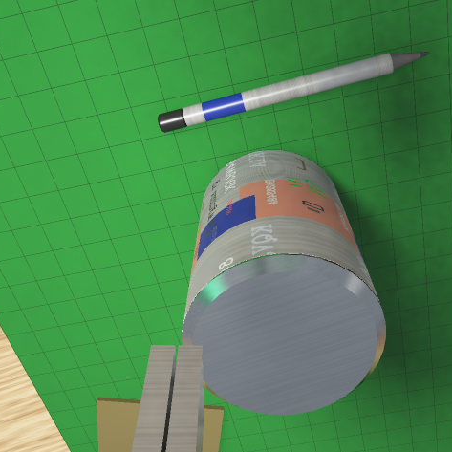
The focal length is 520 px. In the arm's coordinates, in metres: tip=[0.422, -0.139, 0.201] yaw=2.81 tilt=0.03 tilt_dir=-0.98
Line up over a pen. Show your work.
Pen: pixel (286, 90)
Going straight down, the gripper lands at: (214, 135)
Error right in the picture: about 0.034 m
Error up in the picture: about 0.025 m
Picture right, in the arm's axes = (cos(yaw), sin(yaw)) = (cos(2.81), sin(2.81)) = (-0.946, 0.326)
Picture up, in the arm's axes = (-sin(yaw), cos(yaw)) = (-0.326, -0.946)
Move = error right * picture right + error up * picture up = 0.034 * (-0.946, 0.326) + 0.025 * (-0.326, -0.946) = (-0.040, -0.013) m
Goal = tip + move = (0.422, -0.139) + (-0.040, -0.013) = (0.382, -0.152) m
Distance to move = sqrt((-0.040)^2 + (-0.013)^2) = 0.042 m
Already lined up (within 0.02 m)? 0.042 >= 0.02, so no
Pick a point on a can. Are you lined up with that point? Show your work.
Can: pixel (280, 289)
Going straight down, the gripper lands at: (214, 135)
Error right in the picture: about 0.027 m
Error up in the picture: about -0.016 m
Picture right, in the arm's axes = (cos(yaw), sin(yaw)) = (cos(2.81), sin(2.81)) = (-0.946, 0.326)
Picture up, in the arm's axes = (-sin(yaw), cos(yaw)) = (-0.326, -0.946)
Move = error right * picture right + error up * picture up = 0.027 * (-0.946, 0.326) + (-0.016) * (-0.326, -0.946) = (-0.020, 0.024) m
Goal = tip + move = (0.422, -0.139) + (-0.020, 0.024) = (0.402, -0.115) m
Distance to move = sqrt((-0.020)^2 + 0.024^2) = 0.031 m
Lined up (within 0.02 m)? 0.031 >= 0.02, so no
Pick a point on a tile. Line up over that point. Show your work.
Tile: pixel (123, 423)
Going straight down, the gripper lands at: (214, 135)
Error right in the picture: about -0.062 m
Error up in the picture: about -0.203 m
Picture right, in the arm's axes = (cos(yaw), sin(yaw)) = (cos(2.81), sin(2.81)) = (-0.946, 0.326)
Picture up, in the arm's axes = (-sin(yaw), cos(yaw)) = (-0.326, -0.946)
Move = error right * picture right + error up * picture up = -0.062 * (-0.946, 0.326) + (-0.203) * (-0.326, -0.946) = (0.125, 0.172) m
Goal = tip + move = (0.422, -0.139) + (0.125, 0.172) = (0.547, 0.033) m
Distance to move = sqrt(0.125^2 + 0.172^2) = 0.213 m
Already lined up (within 0.02 m)? 0.213 >= 0.02, so no
